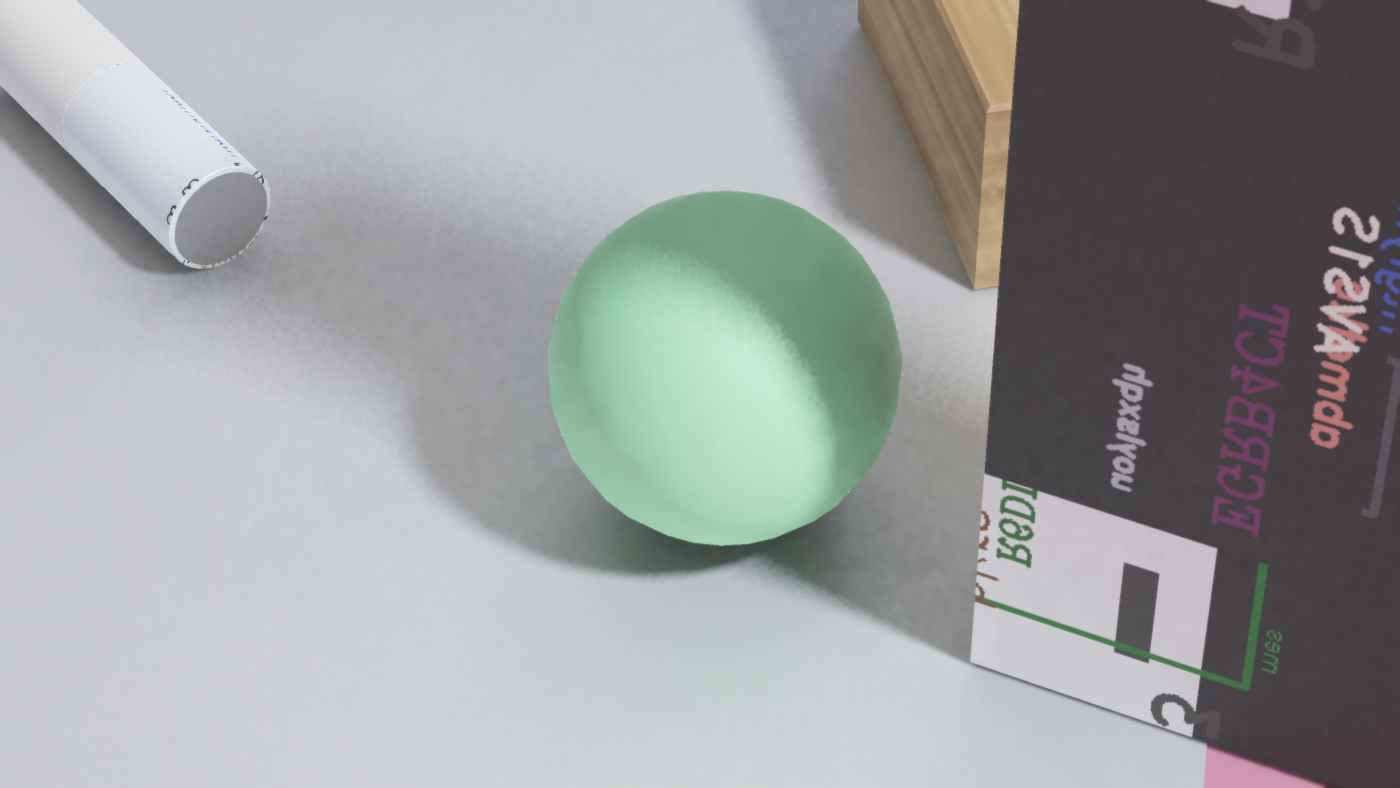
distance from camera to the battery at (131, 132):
663 mm.
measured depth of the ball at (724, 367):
577 mm.
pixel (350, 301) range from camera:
660 mm.
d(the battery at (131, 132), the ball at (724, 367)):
141 mm.
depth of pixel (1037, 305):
541 mm.
